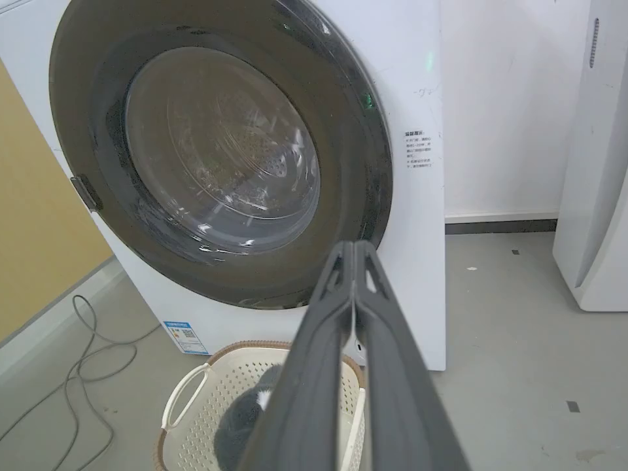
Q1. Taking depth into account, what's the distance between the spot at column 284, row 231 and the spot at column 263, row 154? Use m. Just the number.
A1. 0.126

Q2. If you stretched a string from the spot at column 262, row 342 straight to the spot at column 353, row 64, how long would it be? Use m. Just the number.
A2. 0.490

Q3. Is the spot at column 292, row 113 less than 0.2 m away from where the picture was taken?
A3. no

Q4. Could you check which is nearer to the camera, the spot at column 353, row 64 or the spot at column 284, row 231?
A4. spot at column 353, row 64

